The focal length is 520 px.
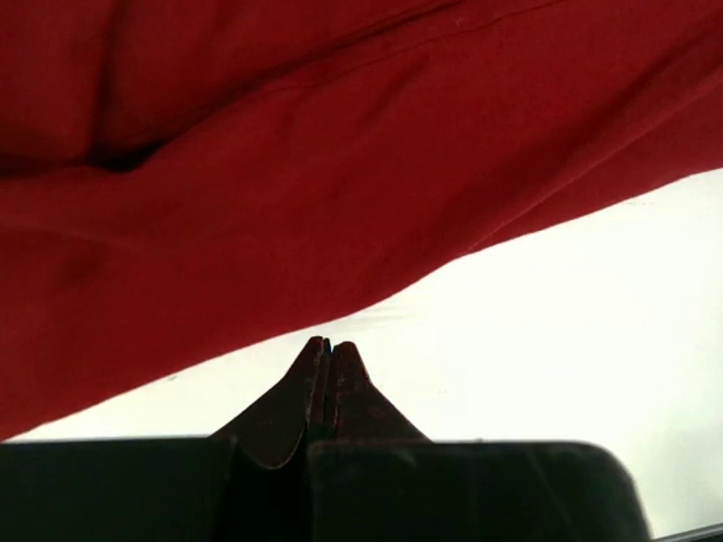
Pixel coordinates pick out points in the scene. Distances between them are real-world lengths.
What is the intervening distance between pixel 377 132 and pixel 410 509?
0.146 m

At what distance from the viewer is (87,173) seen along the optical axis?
0.133 m

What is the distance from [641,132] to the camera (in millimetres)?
181

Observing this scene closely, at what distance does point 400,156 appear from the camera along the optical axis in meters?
0.173

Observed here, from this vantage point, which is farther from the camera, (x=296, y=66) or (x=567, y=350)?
(x=567, y=350)

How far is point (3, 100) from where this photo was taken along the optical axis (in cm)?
13.4

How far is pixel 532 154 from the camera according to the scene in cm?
18.5

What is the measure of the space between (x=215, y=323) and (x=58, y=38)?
101 millimetres

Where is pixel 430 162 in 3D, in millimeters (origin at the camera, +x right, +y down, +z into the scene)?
(24, -37, 178)

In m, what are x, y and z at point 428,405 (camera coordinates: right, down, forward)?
(0.033, 0.066, 0.250)

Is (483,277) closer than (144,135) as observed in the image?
No

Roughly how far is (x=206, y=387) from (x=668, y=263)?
21.8 centimetres

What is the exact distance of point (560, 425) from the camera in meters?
0.291

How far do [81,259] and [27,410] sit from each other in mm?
64

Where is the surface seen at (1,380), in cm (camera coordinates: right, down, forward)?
(-12.0, 3.7, 16.8)

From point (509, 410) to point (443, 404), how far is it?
0.043 meters

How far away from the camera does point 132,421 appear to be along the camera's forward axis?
205mm

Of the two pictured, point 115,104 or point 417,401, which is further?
point 417,401

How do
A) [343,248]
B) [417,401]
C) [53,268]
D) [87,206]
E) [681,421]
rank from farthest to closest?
[681,421] > [417,401] > [343,248] > [53,268] > [87,206]

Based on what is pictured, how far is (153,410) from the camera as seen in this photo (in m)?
0.205

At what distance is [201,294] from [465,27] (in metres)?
0.122

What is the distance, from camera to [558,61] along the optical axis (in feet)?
0.548

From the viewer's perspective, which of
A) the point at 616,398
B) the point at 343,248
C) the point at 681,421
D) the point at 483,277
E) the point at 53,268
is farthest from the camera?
the point at 681,421
